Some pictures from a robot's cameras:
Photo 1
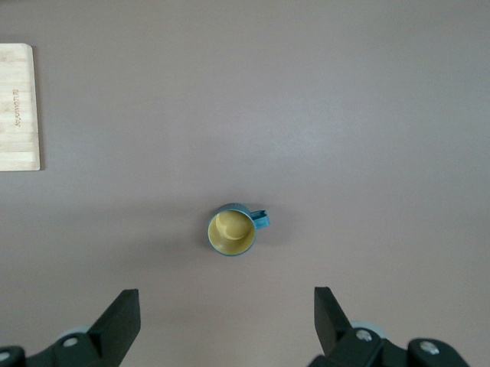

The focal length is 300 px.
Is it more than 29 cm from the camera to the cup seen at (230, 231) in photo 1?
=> yes
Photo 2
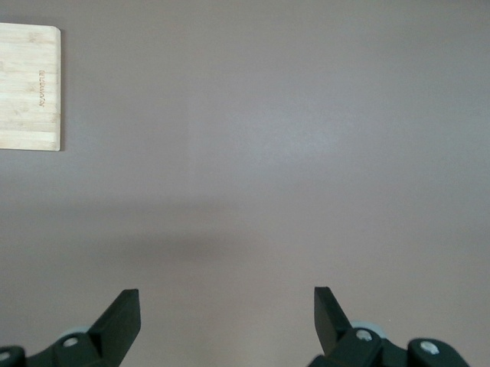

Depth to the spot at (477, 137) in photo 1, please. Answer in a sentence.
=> As far as I can tell, the spot at (477, 137) in photo 1 is 57.5 cm from the camera.
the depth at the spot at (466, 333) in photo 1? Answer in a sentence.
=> From the lens, the spot at (466, 333) in photo 1 is about 60.3 cm away.
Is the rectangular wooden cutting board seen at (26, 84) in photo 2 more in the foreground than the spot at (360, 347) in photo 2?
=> no
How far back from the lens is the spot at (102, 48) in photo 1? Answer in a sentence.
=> The spot at (102, 48) in photo 1 lies at roughly 56.8 cm from the camera.
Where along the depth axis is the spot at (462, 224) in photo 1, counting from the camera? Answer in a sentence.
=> Looking through the camera, the spot at (462, 224) in photo 1 is about 58.8 cm away.
